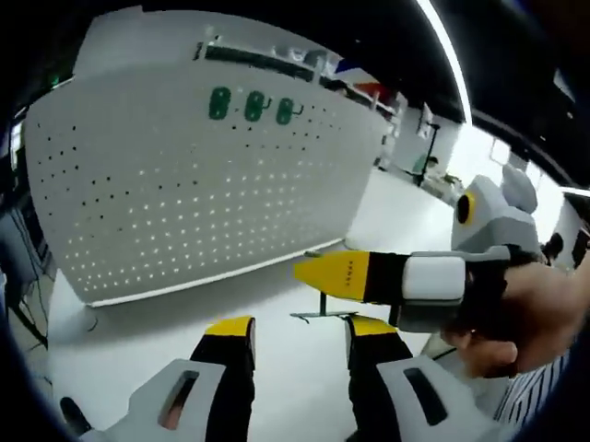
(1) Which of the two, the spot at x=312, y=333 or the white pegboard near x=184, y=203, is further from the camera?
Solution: the spot at x=312, y=333
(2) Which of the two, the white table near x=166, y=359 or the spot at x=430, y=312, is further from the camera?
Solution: the white table near x=166, y=359
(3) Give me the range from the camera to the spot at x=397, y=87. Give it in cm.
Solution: 337.8 cm
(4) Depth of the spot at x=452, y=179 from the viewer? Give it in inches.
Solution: 109.8 in
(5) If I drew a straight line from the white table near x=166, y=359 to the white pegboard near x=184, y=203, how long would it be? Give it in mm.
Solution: 248 mm
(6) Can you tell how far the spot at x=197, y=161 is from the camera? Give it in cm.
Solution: 23.1 cm
